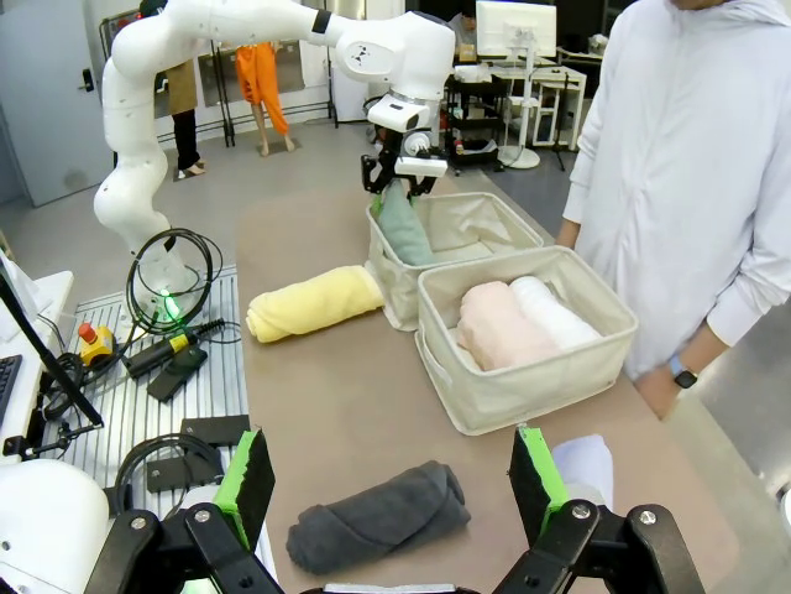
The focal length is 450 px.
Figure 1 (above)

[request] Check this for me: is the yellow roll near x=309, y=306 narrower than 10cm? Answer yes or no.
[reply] yes
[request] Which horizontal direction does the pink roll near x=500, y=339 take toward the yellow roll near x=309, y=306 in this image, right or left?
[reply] left
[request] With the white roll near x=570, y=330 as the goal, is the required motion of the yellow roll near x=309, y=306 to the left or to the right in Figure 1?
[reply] right
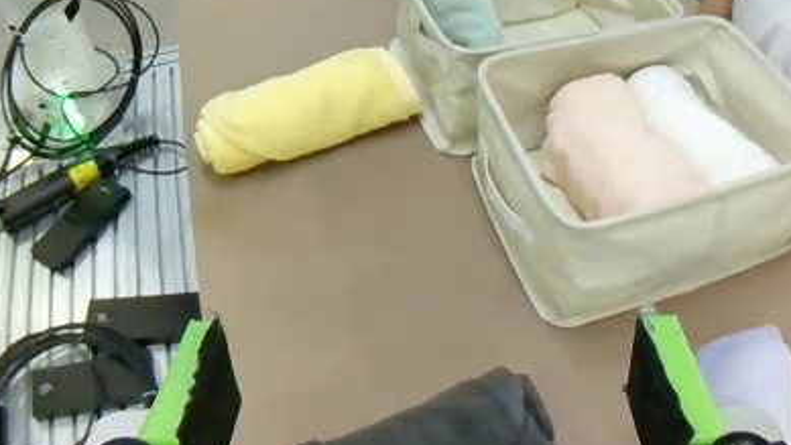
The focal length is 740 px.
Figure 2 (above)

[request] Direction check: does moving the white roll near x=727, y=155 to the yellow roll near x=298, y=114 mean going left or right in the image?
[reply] left
